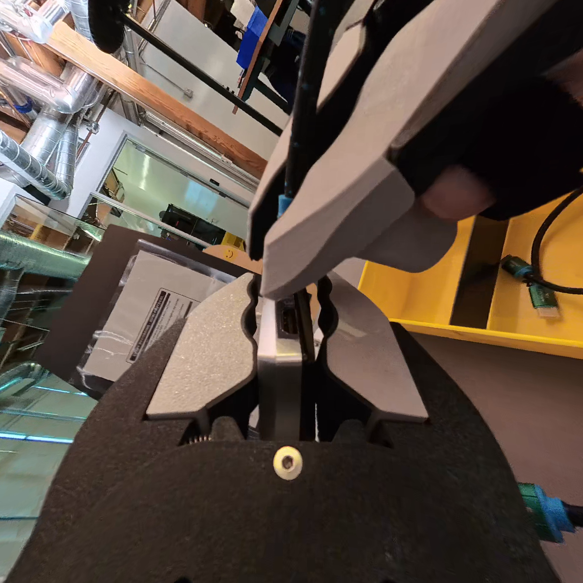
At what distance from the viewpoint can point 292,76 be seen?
2.41 meters

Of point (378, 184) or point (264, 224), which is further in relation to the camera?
point (264, 224)

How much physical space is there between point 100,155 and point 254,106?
2.96 meters

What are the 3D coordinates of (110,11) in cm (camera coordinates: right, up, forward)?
(-96.5, 149.3, 130.3)

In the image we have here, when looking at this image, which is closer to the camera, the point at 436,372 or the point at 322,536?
the point at 322,536

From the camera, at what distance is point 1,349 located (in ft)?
12.91

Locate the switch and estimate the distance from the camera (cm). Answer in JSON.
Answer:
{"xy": [279, 356], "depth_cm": 6.9}

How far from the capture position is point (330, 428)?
0.418ft

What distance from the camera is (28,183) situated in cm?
246.1

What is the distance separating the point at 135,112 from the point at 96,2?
2841mm

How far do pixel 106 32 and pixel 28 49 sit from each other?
1752mm

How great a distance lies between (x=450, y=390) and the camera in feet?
0.23

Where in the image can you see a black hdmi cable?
[299, 126]

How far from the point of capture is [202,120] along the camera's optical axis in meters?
2.56

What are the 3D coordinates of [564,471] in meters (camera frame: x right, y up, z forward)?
(0.248, -0.163, 0.222)

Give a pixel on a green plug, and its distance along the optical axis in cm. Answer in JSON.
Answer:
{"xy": [541, 298], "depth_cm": 26.9}

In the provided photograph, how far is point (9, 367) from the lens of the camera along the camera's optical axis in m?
4.09

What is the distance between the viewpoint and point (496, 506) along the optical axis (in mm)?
47

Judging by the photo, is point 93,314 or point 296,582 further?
point 93,314

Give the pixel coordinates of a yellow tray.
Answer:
(441,331)

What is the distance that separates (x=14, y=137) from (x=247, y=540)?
4.61 m
